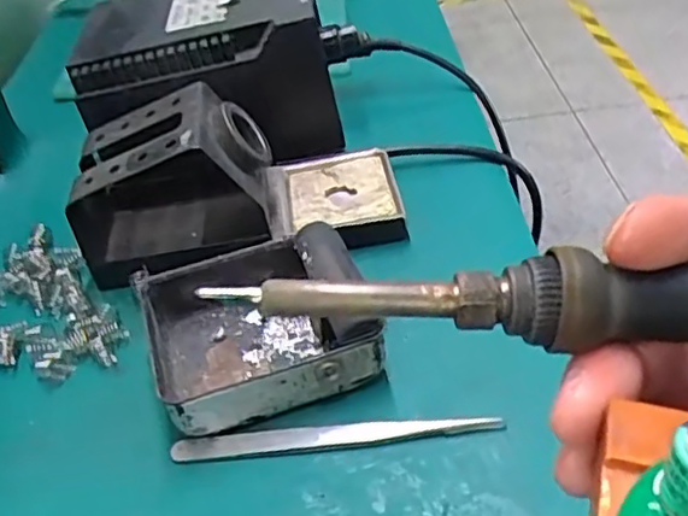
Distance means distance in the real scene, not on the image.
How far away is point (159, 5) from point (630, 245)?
0.40 m

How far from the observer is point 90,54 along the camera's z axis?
401mm

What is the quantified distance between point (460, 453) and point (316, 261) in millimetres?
102

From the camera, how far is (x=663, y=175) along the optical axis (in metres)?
1.66

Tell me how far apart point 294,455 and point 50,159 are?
0.29 metres

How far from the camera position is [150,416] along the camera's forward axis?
12.05 inches

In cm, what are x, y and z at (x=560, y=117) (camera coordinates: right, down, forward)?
(53.7, -34.8, 181.9)

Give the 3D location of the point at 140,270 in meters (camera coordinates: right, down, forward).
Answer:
(-0.101, 0.006, 0.365)

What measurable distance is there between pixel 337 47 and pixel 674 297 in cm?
33.5

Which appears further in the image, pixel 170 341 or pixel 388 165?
pixel 388 165

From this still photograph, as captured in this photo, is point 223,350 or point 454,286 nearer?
point 454,286

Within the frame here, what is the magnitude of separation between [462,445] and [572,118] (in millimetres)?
1651

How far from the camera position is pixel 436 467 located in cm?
27.4

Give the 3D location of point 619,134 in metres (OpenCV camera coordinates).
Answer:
(0.646, -0.289, 1.718)

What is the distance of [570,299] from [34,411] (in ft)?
0.82

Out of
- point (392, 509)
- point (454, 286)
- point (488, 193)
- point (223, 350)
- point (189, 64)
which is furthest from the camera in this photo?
point (488, 193)

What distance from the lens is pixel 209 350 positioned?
0.33 meters

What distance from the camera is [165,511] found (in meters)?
0.27

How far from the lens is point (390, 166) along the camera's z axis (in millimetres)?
418

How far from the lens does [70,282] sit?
369 millimetres

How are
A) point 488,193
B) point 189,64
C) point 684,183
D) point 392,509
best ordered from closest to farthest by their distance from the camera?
1. point 392,509
2. point 189,64
3. point 488,193
4. point 684,183

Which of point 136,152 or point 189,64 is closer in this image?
point 136,152

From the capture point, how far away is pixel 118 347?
13.30 inches
